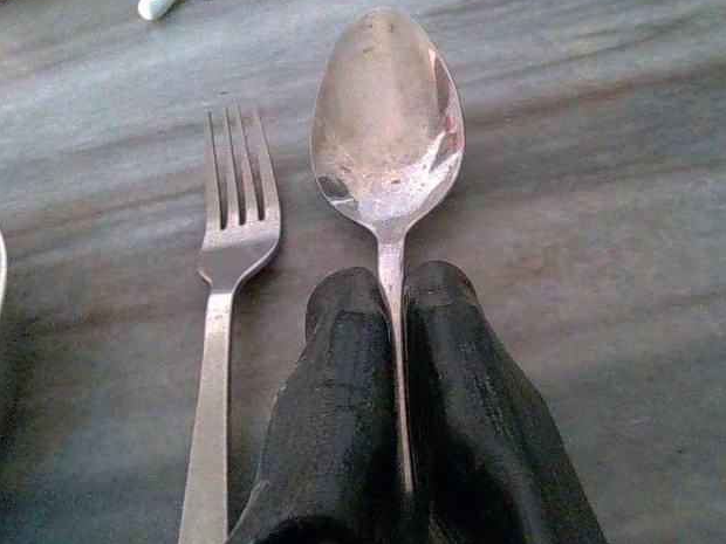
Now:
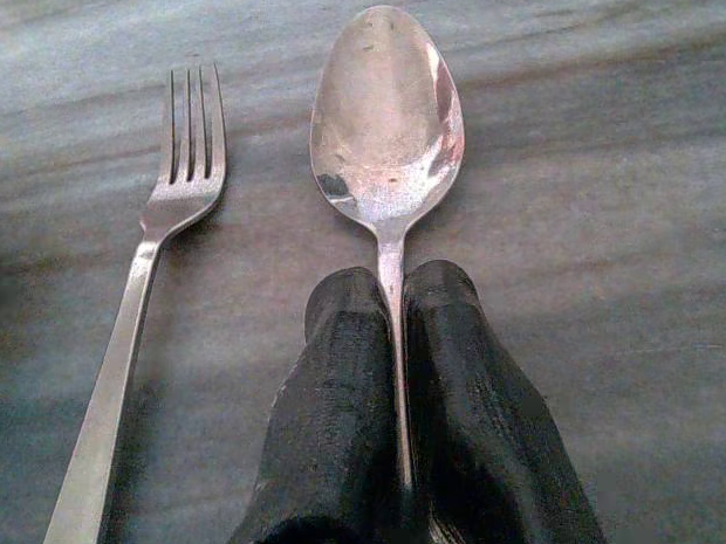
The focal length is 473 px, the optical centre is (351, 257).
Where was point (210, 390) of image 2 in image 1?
hidden
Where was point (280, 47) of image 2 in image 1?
[313, 81]
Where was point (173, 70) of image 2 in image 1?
[209, 110]
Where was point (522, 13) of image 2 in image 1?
[563, 35]
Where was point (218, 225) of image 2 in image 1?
[274, 270]
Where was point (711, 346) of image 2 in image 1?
out of view
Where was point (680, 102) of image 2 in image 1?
out of view
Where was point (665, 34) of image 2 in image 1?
[720, 48]
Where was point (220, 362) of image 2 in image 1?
hidden
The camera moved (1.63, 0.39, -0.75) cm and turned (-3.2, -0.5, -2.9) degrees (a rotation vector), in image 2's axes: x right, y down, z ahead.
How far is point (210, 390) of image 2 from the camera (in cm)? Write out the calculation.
Same point in image 1: hidden, so can't triangulate
Depth ≈ 9.2 cm
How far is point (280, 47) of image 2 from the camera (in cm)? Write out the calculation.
Same point in image 1: (313, 81)
Lens distortion: small
Corrected for the turn = (313, 81) rotated by (3.2, 0.5, 2.9) degrees = (326, 49)
Disparity in x = 326 − 280 = 46 px
Pixels from centre = 326 − 351 = -25 px
Depth = (focal length × move right − pixels from centre × move ahead) ÷ disparity = (473 × 1.63 − (-25) × (-0.75)) ÷ 46 = (770.99 − 18.75) ÷ 46 = 752.24 ÷ 46 = 16.4 cm
